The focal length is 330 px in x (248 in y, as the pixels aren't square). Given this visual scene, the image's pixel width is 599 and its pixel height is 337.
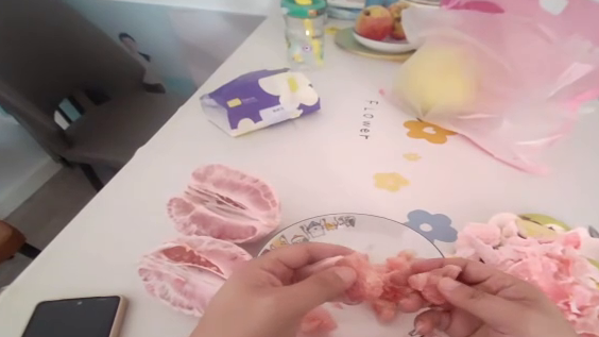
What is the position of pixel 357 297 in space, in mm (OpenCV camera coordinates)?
(38, 116, 205)

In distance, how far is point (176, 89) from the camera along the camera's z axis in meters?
1.59

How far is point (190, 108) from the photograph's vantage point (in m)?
0.67

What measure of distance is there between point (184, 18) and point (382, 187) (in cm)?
123.0

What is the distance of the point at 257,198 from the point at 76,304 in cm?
22.2

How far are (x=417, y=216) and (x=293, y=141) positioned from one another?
0.874 feet

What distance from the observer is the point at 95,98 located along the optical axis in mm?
1369

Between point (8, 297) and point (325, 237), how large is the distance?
13.07 inches

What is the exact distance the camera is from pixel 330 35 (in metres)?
0.99

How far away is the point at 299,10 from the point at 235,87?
0.27 meters

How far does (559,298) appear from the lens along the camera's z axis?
235mm

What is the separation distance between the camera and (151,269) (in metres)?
0.32

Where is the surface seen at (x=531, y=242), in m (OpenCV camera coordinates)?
(0.243, 0.096, 0.302)

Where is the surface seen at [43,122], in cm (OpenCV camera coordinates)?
(-62.9, -12.7, 101.2)

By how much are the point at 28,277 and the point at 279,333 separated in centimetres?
33.6

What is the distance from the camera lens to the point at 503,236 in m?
0.32

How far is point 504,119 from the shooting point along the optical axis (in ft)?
1.52

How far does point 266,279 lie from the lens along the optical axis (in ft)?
0.66
